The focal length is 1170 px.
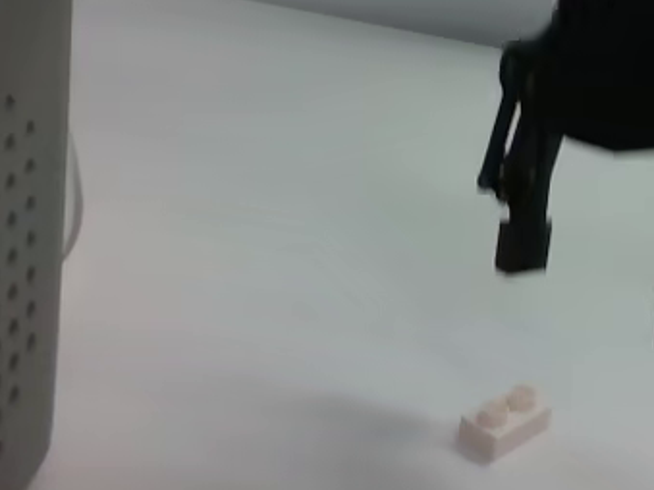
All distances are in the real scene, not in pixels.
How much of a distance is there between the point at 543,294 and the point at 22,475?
0.238m

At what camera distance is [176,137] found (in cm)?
60.8

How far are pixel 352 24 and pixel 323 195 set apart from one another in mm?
294

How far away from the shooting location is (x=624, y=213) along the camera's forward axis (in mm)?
575

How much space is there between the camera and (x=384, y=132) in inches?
25.36

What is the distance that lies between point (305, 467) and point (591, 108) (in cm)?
14.6

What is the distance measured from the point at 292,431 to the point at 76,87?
330mm

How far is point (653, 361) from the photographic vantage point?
45.3 centimetres

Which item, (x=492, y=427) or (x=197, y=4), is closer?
(x=492, y=427)

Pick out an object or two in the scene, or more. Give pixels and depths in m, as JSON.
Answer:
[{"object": "table", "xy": [296, 203], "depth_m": 0.552}, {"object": "white block", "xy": [504, 425], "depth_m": 0.390}]

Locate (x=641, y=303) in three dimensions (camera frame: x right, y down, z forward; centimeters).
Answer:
(13.3, 2.5, 49.4)

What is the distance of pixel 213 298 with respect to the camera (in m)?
0.468

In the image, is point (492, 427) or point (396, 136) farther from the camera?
point (396, 136)

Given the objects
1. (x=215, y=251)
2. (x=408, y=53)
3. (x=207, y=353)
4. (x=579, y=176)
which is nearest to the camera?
(x=207, y=353)

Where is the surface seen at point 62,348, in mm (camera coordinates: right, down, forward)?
(-93, 36, 429)

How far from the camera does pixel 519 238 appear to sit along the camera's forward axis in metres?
0.368

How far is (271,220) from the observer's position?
0.533 m

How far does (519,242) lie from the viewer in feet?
1.210
